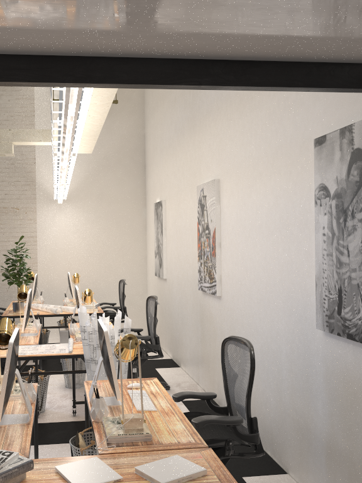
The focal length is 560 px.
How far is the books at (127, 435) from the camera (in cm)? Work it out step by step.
Edges: (104, 431), (148, 427)
Real size ≈ 22.5 cm
Size in the image = √((148 − 104)² + (431 − 427)²) = 44 px
Depth = focal length × real size / size in the image = 560 × 22.5 / 44 = 286.4 cm
